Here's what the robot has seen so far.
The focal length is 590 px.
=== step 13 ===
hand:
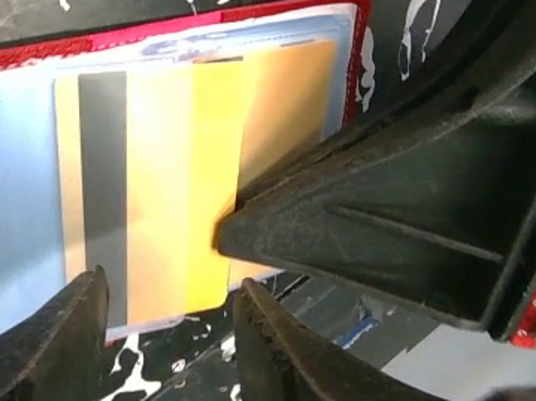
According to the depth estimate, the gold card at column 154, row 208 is 17.0cm from the camera.
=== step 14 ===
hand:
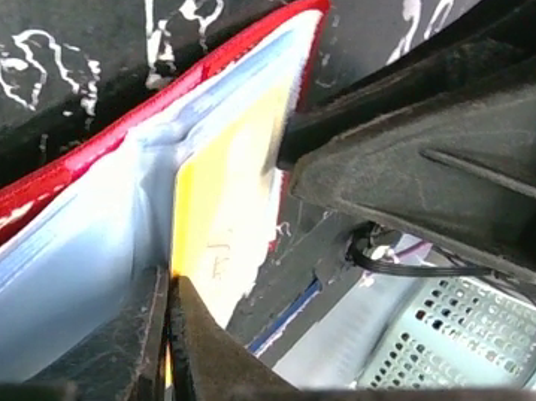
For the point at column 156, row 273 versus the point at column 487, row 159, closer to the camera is the point at column 156, row 273.
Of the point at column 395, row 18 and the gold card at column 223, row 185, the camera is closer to the gold card at column 223, row 185.
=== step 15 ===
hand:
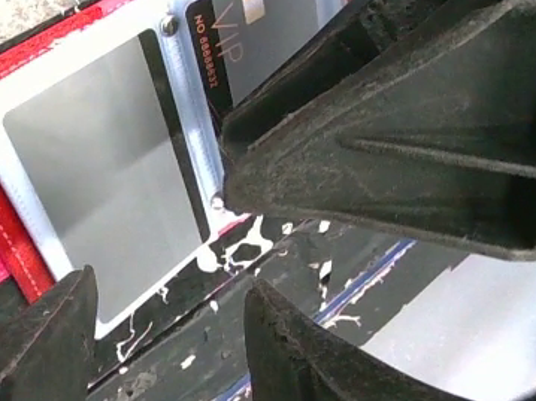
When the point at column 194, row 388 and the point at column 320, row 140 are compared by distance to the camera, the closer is the point at column 320, row 140.
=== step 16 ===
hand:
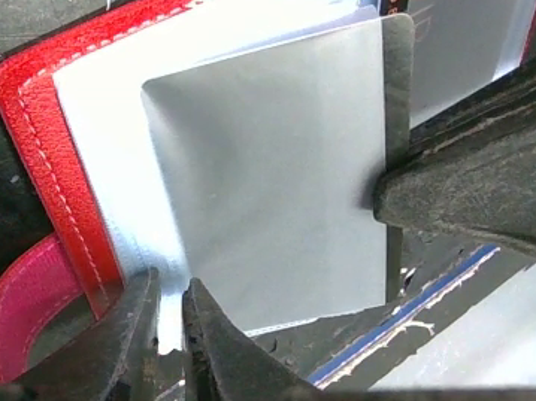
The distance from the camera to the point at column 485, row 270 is 33.3cm.
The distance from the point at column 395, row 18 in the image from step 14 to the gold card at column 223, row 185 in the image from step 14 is 12.2cm.
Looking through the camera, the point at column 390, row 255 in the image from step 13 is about 17.9cm away.
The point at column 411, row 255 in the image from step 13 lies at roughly 17.9cm from the camera.
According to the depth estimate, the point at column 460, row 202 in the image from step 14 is 17.5cm from the camera.
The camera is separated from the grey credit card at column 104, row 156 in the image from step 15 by 17.1cm.
